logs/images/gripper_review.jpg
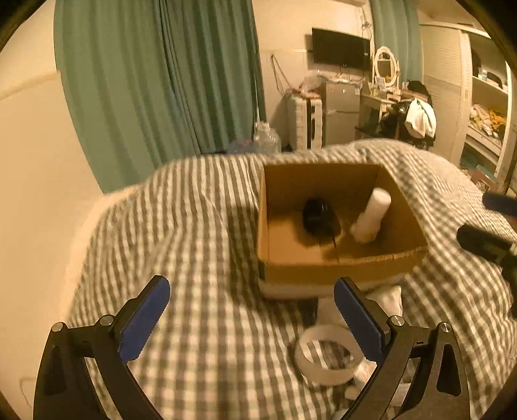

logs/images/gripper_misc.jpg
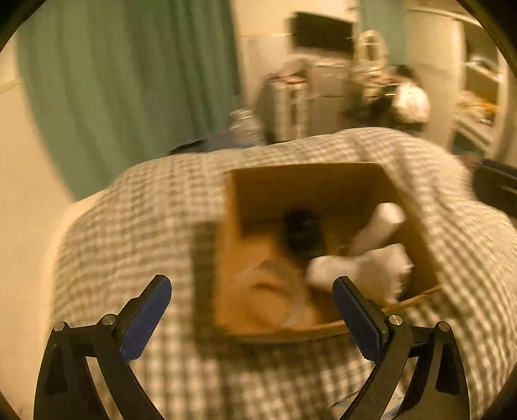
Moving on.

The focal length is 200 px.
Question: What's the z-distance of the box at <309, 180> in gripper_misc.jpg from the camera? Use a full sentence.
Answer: From the lens, the box at <309, 180> in gripper_misc.jpg is about 25.1 centimetres away.

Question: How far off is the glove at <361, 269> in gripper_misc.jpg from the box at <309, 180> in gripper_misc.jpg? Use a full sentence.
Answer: The Euclidean distance from the box at <309, 180> in gripper_misc.jpg to the glove at <361, 269> in gripper_misc.jpg measures 12.6 centimetres.

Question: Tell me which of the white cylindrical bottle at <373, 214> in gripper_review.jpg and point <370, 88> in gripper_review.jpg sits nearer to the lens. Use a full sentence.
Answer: Of the white cylindrical bottle at <373, 214> in gripper_review.jpg and point <370, 88> in gripper_review.jpg, nearest the camera position is the white cylindrical bottle at <373, 214> in gripper_review.jpg.

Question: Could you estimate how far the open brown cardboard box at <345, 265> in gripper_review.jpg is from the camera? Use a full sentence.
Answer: The open brown cardboard box at <345, 265> in gripper_review.jpg lies at roughly 18.3 centimetres from the camera.

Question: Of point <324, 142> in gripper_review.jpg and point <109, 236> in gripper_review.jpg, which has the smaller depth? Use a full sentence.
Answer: Between point <324, 142> in gripper_review.jpg and point <109, 236> in gripper_review.jpg, the one that comes first in depth is point <109, 236> in gripper_review.jpg.

